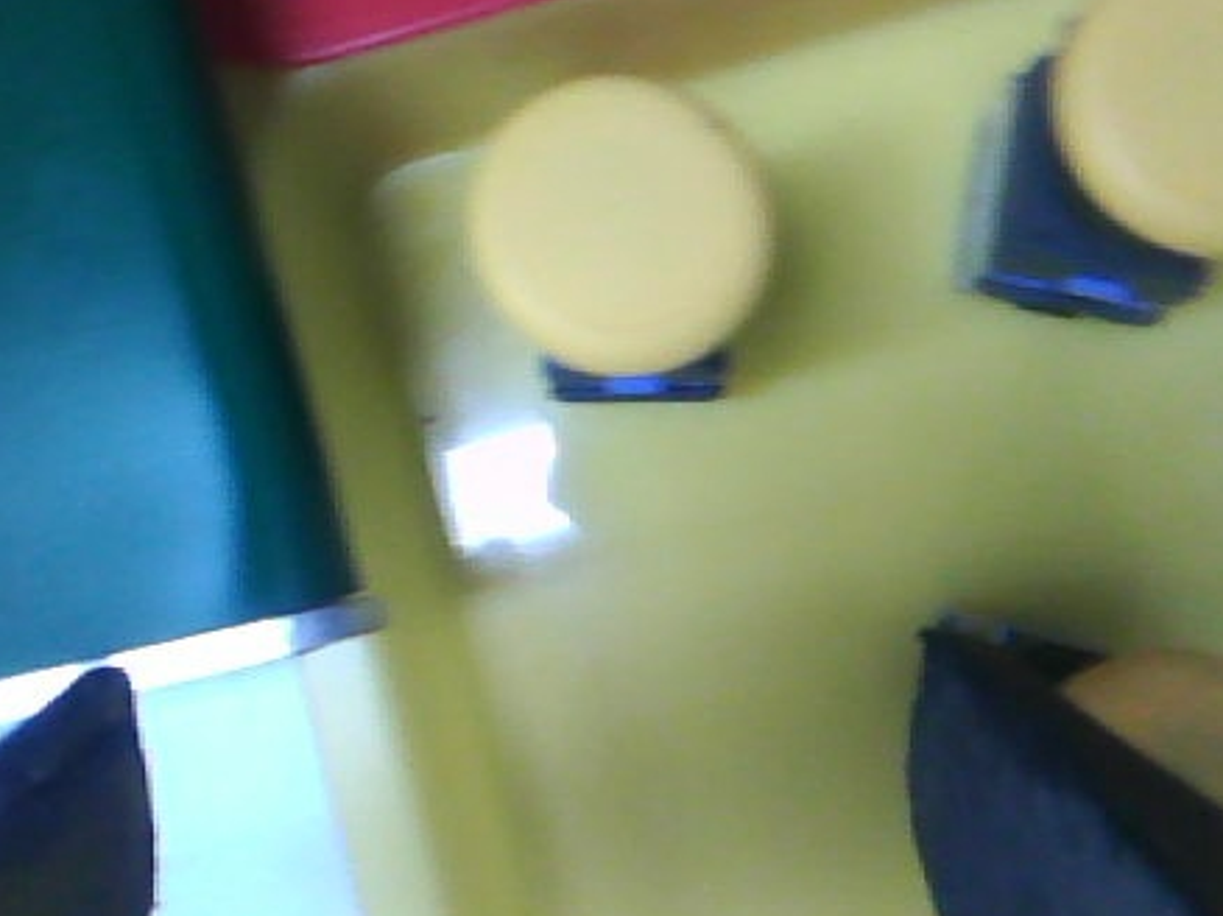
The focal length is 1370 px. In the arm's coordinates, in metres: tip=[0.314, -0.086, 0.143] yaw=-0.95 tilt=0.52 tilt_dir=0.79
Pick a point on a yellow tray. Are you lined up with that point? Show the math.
Yellow tray: pixel (615, 741)
Where the gripper would land: (617, 670)
Error right in the picture ≈ -0.002 m
Error up in the picture ≈ -0.012 m
Picture right, in the arm's axes = (cos(yaw), sin(yaw)) = (cos(-0.95), sin(-0.95)) = (0.582, -0.813)
Picture up, in the arm's axes = (-sin(yaw), cos(yaw)) = (0.813, 0.582)
Move = error right · picture right + error up · picture up = -0.002 · (0.582, -0.813) + (-0.012) · (0.813, 0.582) = (-0.011, -0.005) m
Target = tip + move = (0.314, -0.086) + (-0.011, -0.005) = (0.303, -0.091) m
Distance to move = √((-0.011)² + (-0.005)²) = 0.012 m
Lined up (within 0.02 m)? 0.012 < 0.02, so yes
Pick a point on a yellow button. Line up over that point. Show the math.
Yellow button: pixel (1216, 85)
Where the gripper would land: (617, 670)
Error right in the picture ≈ 0.076 m
Error up in the picture ≈ 0.072 m
Picture right, in the arm's axes = (cos(yaw), sin(yaw)) = (cos(-0.95), sin(-0.95)) = (0.582, -0.813)
Picture up, in the arm's axes = (-sin(yaw), cos(yaw)) = (0.813, 0.582)
Move = error right · picture right + error up · picture up = 0.076 · (0.582, -0.813) + 0.072 · (0.813, 0.582) = (0.103, -0.020) m
Target = tip + move = (0.314, -0.086) + (0.103, -0.020) = (0.417, -0.106) m
Distance to move = √(0.103² + (-0.020)²) = 0.105 m
Lined up before the move (within 0.02 m)? 0.105 ≥ 0.02, so no
